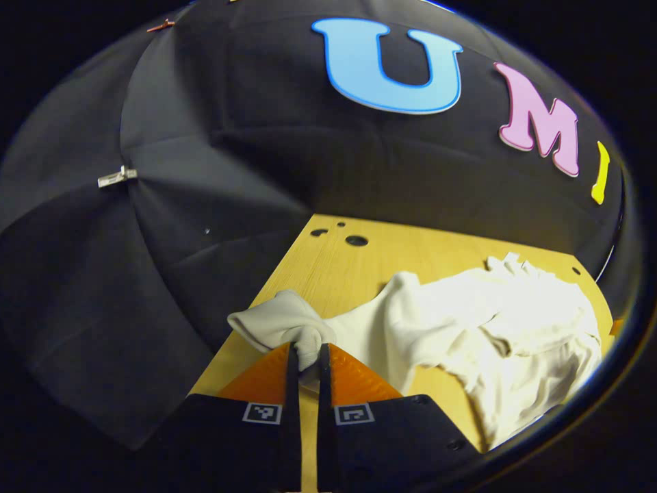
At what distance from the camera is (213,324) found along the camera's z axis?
0.552 m

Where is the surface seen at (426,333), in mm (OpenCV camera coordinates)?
(116, 111, 217)

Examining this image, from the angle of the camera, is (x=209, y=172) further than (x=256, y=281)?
No

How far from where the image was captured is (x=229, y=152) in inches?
18.49

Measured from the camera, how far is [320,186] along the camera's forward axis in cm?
55.1

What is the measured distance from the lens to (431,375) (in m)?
0.223

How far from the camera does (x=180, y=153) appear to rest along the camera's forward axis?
1.325ft

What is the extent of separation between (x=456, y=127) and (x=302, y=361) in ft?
1.761

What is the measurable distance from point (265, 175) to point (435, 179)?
431 millimetres

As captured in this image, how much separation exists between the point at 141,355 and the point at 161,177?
1.686 ft

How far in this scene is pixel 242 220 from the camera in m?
0.565

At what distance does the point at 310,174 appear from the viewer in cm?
52.5

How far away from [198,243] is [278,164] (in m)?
0.318

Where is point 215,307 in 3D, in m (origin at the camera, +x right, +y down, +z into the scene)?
(-0.327, 0.201, 0.555)

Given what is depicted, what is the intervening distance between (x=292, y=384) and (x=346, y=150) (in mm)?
496

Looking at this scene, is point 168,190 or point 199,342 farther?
point 199,342

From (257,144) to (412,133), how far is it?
0.360 meters

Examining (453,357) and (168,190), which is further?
(168,190)

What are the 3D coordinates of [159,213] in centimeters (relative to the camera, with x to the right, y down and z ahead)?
(-41.3, -9.7, 41.6)

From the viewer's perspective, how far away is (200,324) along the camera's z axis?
0.524 m

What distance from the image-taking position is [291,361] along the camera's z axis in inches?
4.31
